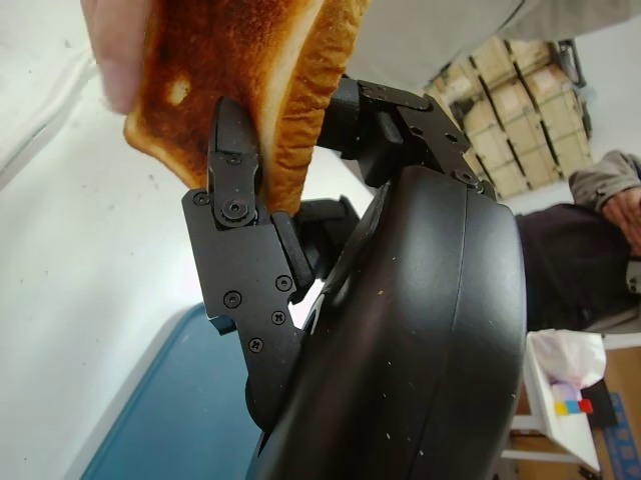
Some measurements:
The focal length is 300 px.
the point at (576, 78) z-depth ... 2055 mm.
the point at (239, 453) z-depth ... 205 mm.
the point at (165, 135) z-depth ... 114 mm.
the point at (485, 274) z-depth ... 63 mm.
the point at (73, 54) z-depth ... 219 mm.
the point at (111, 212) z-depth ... 202 mm.
